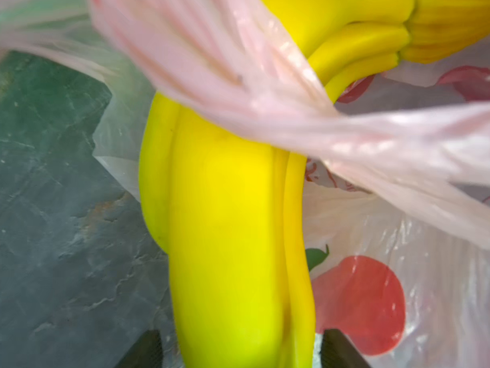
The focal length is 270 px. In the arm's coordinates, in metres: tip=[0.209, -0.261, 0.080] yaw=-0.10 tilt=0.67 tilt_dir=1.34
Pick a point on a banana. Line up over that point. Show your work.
Banana: at (220, 184)
Spot straight below the gripper: (224, 308)
Gap right in the image ≈ -0.008 m
Gap up in the image ≈ 0.045 m
Image right, in the arm's axes = (cos(yaw), sin(yaw)) = (cos(-0.10), sin(-0.10)) = (0.995, -0.100)
Image up, in the arm's axes = (-sin(yaw), cos(yaw)) = (0.100, 0.995)
Move = gap right × image right + gap up × image up = -0.008 × (0.995, -0.100) + 0.045 × (0.100, 0.995) = (-0.003, 0.046) m
New position = tip + move = (0.209, -0.261) + (-0.003, 0.046) = (0.206, -0.215) m
Length of the move = √((-0.003)² + 0.046²) = 0.046 m
Already lined up (within 0.02 m)? 0.046 ≥ 0.02, so no
